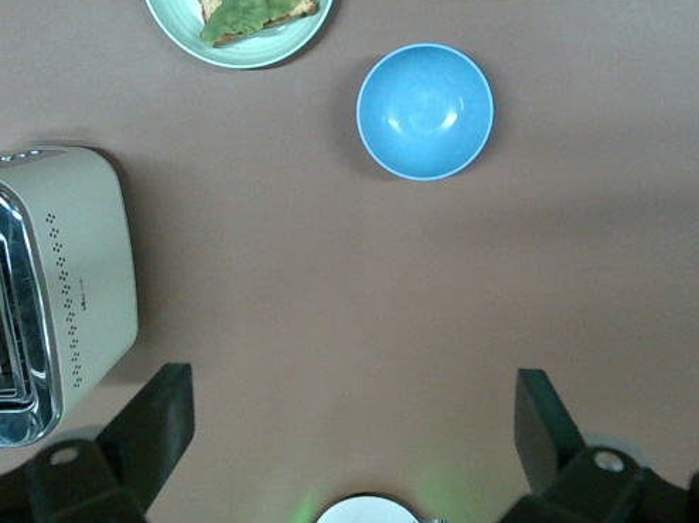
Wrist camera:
To drag the blue bowl at pixel (423,103) across to the green plate at pixel (173,2), does it go up or down in the image?
Answer:
up
Direction check: does moving the green plate at pixel (173,2) to the blue bowl at pixel (423,103) mean going left or right in the image?
Answer:
right
Is the blue bowl at pixel (423,103) under 90 millimeters across? (Y/N)
Answer:
N
